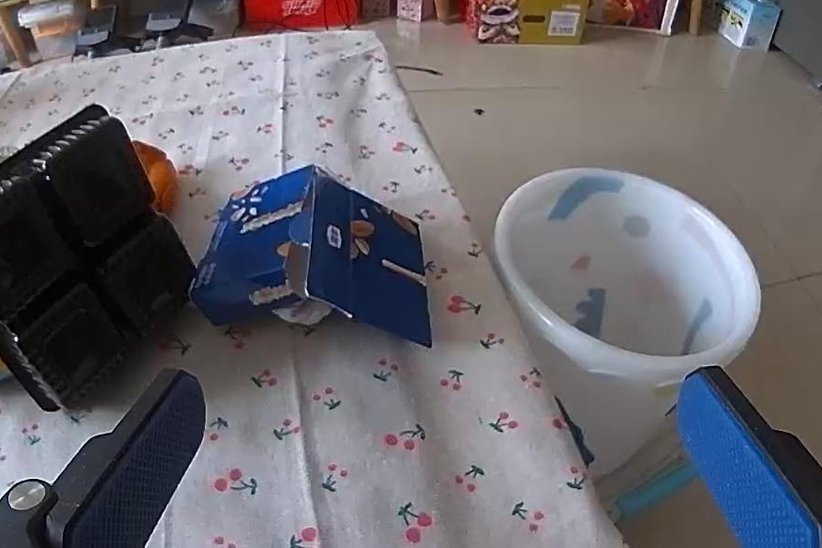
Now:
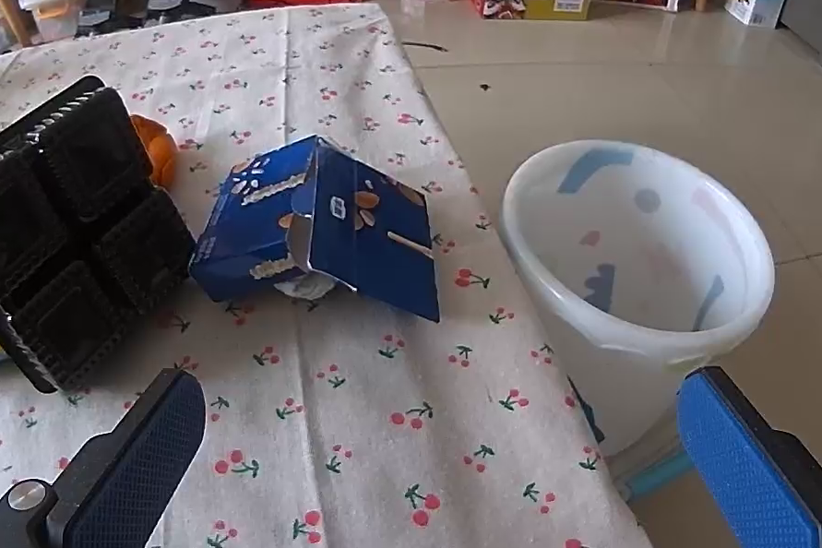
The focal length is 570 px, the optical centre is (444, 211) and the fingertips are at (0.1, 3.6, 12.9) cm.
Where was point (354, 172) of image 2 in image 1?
[350, 201]
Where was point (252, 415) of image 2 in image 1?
[250, 435]
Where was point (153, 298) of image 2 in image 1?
[155, 321]
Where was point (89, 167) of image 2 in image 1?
[94, 193]
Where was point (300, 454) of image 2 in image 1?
[296, 473]
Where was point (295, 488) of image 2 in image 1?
[292, 506]
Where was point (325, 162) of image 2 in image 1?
[321, 191]
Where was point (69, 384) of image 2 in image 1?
[72, 402]
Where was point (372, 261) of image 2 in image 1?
[367, 288]
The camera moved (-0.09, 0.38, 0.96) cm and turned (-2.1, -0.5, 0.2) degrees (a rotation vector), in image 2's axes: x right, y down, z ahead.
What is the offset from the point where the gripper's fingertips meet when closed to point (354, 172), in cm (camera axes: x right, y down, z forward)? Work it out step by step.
In image 1: (350, 201)
Lens distortion: small
Without the rotation = (350, 201) rotated by (2.1, 0.5, -0.2) degrees = (355, 180)
Disparity in y = 180 − 172 = 8 px, too small to triangulate
Estimated depth ≈ 29.5 cm
Right of the camera = (x − centre x) × depth / focal length = (354 − 444) × 29.5 / 570 = -4.7 cm
Down from the camera = (y − centre y) × depth / focal length = (172 − 211) × 29.5 / 570 = -2.0 cm
From the fingertips = (right, down, depth) − fingertips = (-4.7, -2.0, 29.5) − (0.1, 3.6, 12.9) = (-4.8, -5.6, 16.6) cm
Would the fingertips close on that exact spot? no
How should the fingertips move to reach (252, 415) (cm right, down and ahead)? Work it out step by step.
In image 1: (250, 435)
Lens distortion: too large to triangulate
Estimated depth ≈ 22.8 cm
Right of the camera ≈ -8.4 cm
Down from the camera ≈ 8.9 cm
From the fingertips = (right, down, depth) − fingertips = (-8.4, 8.9, 22.8) − (0.1, 3.6, 12.9) = (-8.5, 5.3, 9.9) cm
Would the fingertips close on that exact spot? no
